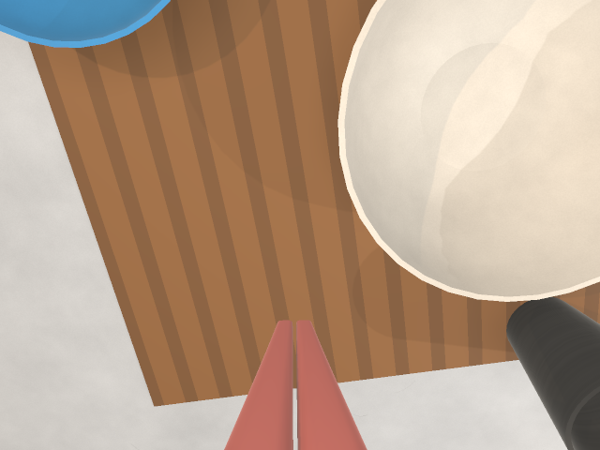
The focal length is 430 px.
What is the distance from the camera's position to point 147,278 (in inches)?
11.96

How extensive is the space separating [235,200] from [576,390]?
0.223m

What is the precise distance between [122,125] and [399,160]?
0.569ft

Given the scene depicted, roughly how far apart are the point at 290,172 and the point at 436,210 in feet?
0.312

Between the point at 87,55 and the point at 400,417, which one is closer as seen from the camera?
the point at 87,55

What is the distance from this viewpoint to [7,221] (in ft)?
0.955

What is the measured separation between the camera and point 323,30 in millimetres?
249

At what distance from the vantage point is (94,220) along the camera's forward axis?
0.289 metres

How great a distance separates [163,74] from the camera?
25.8cm

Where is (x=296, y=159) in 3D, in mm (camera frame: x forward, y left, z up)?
(275, 2, 42)

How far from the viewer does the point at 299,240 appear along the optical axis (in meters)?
0.293

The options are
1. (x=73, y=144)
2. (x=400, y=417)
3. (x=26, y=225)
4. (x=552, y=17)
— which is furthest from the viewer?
(x=400, y=417)

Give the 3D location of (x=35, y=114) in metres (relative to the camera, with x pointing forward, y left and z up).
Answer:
(0.267, 0.165, 0.069)

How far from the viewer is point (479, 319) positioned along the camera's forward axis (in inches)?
12.36

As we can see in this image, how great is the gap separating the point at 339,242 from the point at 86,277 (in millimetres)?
181

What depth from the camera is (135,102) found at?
0.263 m
